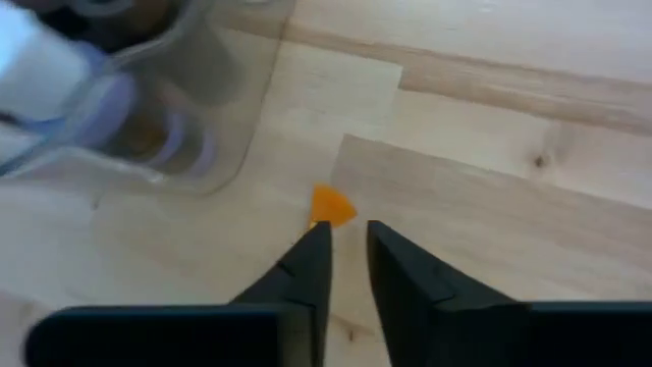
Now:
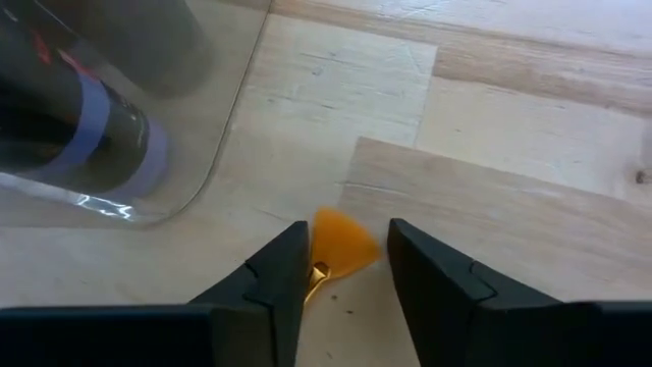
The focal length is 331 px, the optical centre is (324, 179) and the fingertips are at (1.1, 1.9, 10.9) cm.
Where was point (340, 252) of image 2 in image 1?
[330, 213]
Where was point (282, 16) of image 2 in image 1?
[291, 42]
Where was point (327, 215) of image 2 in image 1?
[322, 189]
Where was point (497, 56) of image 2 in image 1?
[446, 73]
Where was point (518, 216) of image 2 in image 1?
[451, 189]
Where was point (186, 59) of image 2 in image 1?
[225, 78]
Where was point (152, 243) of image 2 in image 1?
[205, 206]
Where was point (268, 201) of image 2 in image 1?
[281, 178]
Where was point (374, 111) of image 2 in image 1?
[355, 115]
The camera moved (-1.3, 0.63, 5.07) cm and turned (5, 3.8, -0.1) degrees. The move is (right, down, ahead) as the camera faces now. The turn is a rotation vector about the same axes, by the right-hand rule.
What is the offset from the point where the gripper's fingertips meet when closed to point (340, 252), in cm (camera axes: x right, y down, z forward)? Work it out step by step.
In image 1: (330, 213)
Lens distortion: small
Without the rotation = (330, 213) rotated by (-5, -3.8, 0.1) degrees = (308, 243)
Shift in x = 308 - 340 = -32 px
Pixels from centre = 308 - 324 = -16 px
Depth = (focal length * move right - pixels from centre * move ahead) / shift = (331 * (-1.3) - (-16) * 5.07) / (-32) = (-430.3 - (-81.12)) / (-32) = -349.18 / (-32) = 10.9 cm
Right of the camera = (x - centre x) * depth / focal length = (340 - 324) * 10.9 / 331 = 0.5 cm
Down from the camera = (y - centre y) * depth / focal length = (252 - 179) * 10.9 / 331 = 2.4 cm
Offset = (right, down, depth) - fingertips = (0.5, 2.4, 10.9) - (1.1, 1.9, 10.9) = (-0.6, 0.5, 0.0) cm
Between the fingers? yes
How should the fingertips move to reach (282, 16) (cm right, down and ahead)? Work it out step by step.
In image 1: (291, 42)
Lens distortion: small
Without the rotation = (291, 42) rotated by (-5, -3.8, 0.1) degrees = (270, 74)
Shift in y = 74 - 16 = 58 px
Pixels from centre = 74 - 179 = -105 px
Depth = (focal length * move down - pixels from centre * move ahead) / shift = (331 * 0.63 - (-105) * 5.07) / 58 = (208.53 - (-532.35)) / 58 = 740.88 / 58 = 12.8 cm
Right of the camera = (x - centre x) * depth / focal length = (282 - 324) * 12.8 / 331 = -1.6 cm
Down from the camera = (y - centre y) * depth / focal length = (16 - 179) * 12.8 / 331 = -6.3 cm
Offset = (right, down, depth) - fingertips = (-1.6, -6.3, 12.8) - (1.1, 1.9, 10.9) = (-2.7, -8.2, 1.9) cm
Between the fingers? no
